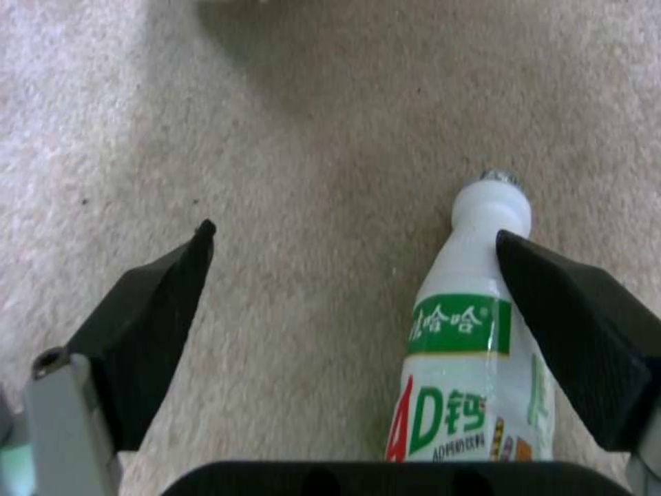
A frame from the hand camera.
Identify the one closer to the camera: the bottle near <472, 331> or the point at <631, 219>.
bottle near <472, 331>
How far does the camera sit from the point at <216, 359> (cm)?
16.3
How much distance separates the camera from the point at <502, 344> (cm)?
10.4
